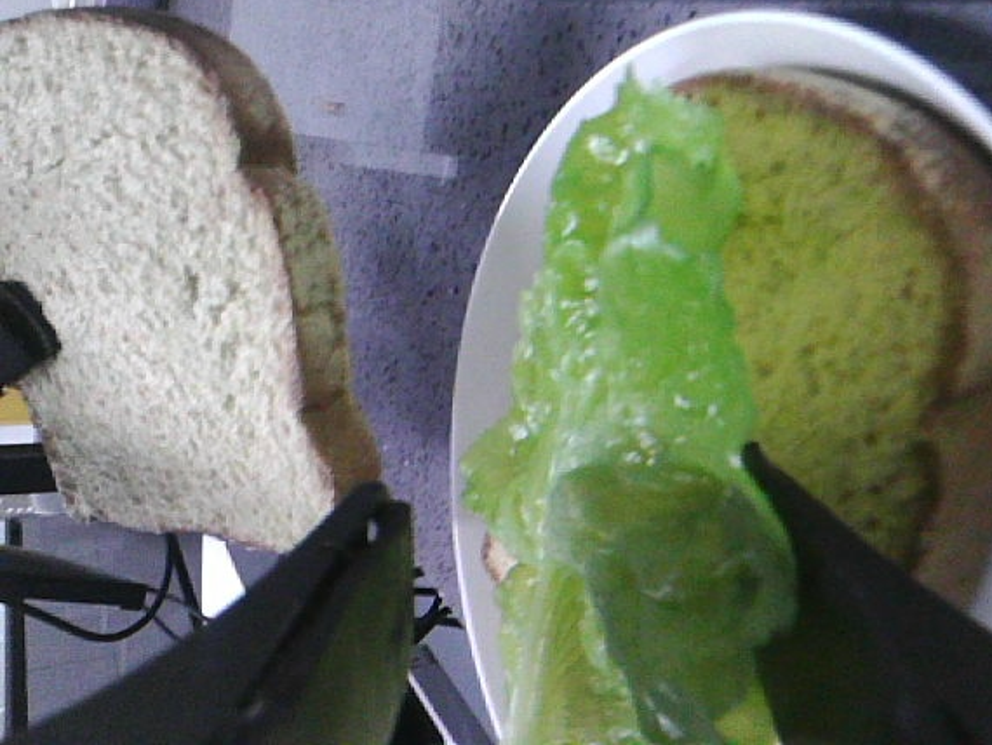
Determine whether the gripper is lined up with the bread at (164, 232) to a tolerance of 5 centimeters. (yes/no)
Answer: No
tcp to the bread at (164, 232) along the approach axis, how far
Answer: 0.099 meters
